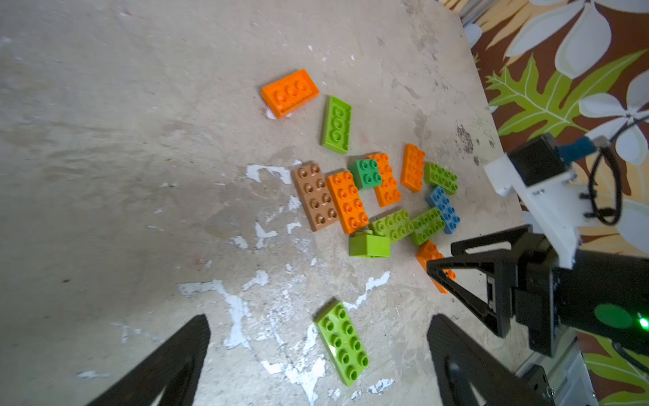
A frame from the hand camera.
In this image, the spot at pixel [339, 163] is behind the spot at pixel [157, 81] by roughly 81 millimetres.
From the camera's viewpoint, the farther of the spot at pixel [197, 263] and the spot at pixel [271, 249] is the spot at pixel [271, 249].
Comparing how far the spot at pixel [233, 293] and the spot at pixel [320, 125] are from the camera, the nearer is the spot at pixel [233, 293].
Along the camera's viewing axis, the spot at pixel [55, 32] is 170 millimetres out.
